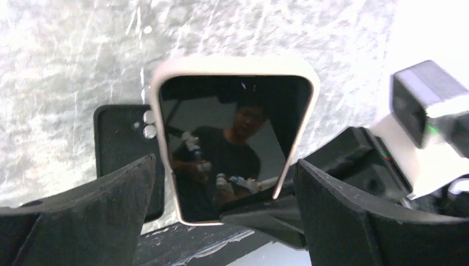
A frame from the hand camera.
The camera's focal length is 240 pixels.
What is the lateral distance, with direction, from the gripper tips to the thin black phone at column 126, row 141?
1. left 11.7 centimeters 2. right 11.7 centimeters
1
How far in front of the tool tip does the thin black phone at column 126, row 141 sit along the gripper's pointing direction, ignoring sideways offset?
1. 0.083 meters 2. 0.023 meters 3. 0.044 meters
1
